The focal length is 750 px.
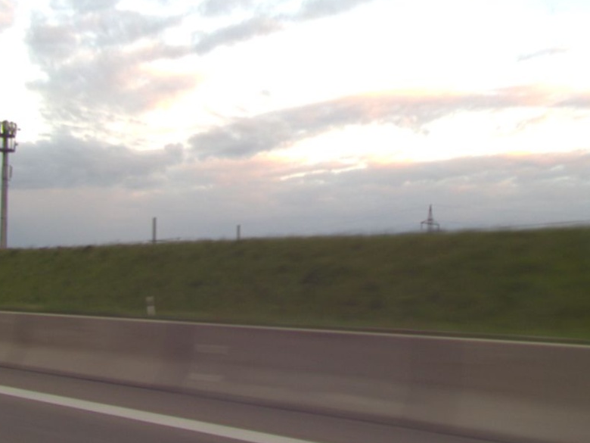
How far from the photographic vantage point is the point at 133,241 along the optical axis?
2047 inches

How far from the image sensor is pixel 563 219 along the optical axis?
111ft

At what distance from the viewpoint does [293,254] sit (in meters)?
40.0

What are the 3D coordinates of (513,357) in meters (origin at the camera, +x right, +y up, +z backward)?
(1.85, -1.13, -6.49)

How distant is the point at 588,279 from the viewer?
28.7 meters

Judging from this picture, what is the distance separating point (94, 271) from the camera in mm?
48730

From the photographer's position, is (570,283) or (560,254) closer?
(570,283)

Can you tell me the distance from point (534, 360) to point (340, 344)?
196 centimetres

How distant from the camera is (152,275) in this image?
146ft

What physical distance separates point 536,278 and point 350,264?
31.5 feet

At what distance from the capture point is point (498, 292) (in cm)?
3007

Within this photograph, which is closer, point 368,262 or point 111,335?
point 111,335

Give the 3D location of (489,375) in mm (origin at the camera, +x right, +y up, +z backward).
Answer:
(1667, -1292, -6537)

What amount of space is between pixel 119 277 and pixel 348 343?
40.5 m

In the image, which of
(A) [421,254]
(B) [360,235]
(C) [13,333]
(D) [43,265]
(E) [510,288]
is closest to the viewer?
(C) [13,333]

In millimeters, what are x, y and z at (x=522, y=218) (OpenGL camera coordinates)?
(10175, 113, -34591)

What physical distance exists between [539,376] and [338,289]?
28797mm

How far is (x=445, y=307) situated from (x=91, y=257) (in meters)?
29.1

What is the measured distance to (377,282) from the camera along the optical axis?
34.2m

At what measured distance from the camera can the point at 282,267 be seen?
39.2m

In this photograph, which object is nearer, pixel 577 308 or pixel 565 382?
pixel 565 382

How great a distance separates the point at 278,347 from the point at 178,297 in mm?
32857

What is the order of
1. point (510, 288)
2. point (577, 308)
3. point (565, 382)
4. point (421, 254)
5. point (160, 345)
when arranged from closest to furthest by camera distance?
point (565, 382) → point (160, 345) → point (577, 308) → point (510, 288) → point (421, 254)
